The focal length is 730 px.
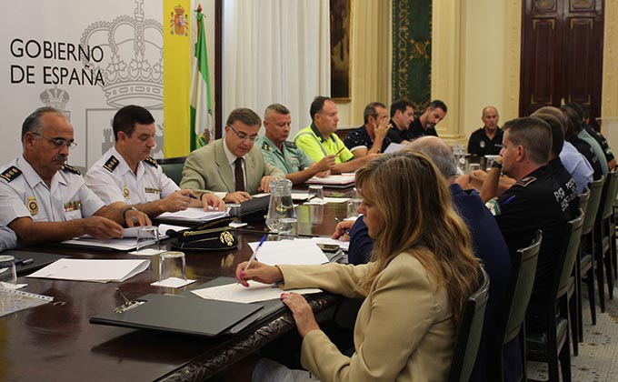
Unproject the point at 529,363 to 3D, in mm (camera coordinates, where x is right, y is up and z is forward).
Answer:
(1186, -927, 3930)

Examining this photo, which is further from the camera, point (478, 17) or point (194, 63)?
point (478, 17)

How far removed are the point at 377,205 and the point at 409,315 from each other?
0.28 m

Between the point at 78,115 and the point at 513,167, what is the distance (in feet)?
8.88

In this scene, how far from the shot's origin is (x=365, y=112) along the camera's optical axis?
7410mm

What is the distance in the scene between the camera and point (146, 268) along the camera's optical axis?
2.49 m

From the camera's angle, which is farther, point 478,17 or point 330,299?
point 478,17

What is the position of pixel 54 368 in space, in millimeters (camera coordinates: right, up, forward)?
(-533, -372, 1527)

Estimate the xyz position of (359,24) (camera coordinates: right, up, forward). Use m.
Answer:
(0.71, 2.34, 10.23)

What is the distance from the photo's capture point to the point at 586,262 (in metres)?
4.28

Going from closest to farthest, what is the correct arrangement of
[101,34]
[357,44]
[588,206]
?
[588,206]
[101,34]
[357,44]

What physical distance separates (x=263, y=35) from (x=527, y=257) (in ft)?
17.8

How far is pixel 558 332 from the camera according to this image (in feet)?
9.78

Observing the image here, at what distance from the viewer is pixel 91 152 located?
474cm

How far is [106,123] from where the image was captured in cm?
483

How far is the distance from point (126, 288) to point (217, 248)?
1.98 ft

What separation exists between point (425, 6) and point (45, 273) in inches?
365

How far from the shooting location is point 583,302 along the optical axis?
199 inches

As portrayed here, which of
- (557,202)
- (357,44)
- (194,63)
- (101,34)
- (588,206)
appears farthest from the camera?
(357,44)

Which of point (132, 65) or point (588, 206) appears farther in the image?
point (132, 65)

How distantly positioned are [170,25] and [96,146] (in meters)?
1.32

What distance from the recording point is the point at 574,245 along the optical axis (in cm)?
299

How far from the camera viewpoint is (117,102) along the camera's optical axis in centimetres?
492
